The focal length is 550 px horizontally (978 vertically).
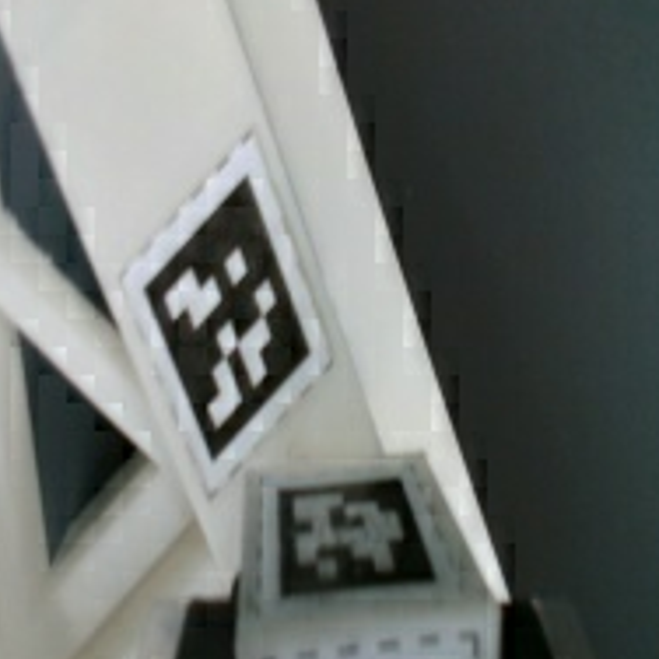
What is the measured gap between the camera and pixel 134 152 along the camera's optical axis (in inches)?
3.35

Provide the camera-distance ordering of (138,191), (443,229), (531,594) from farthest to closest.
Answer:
(531,594) > (443,229) > (138,191)

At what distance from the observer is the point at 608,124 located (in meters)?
0.20

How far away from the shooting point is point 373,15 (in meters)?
0.18

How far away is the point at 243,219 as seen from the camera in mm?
88

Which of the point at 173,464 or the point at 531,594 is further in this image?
the point at 531,594

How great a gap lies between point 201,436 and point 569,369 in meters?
0.16

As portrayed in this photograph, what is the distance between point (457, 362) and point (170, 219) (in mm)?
136

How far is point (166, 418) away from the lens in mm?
91

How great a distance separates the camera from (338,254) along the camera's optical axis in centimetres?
16.2

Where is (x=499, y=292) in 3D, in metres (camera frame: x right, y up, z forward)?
(0.061, 0.007, 0.200)

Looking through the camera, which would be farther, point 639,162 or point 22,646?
point 639,162

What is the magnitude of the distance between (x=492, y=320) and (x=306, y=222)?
0.259 feet

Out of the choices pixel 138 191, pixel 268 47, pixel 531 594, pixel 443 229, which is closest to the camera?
pixel 138 191

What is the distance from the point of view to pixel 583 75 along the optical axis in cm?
19.5

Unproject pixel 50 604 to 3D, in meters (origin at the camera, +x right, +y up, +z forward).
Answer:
(-0.051, -0.028, 0.100)

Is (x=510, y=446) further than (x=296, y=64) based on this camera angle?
Yes

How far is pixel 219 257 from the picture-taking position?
0.291 feet

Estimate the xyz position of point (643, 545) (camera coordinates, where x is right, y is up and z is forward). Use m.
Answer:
(0.123, -0.048, 0.219)

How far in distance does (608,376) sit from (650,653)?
71 millimetres

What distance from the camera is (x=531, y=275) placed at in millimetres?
201

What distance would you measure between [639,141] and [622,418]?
0.190 feet

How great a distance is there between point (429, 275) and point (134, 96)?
130mm
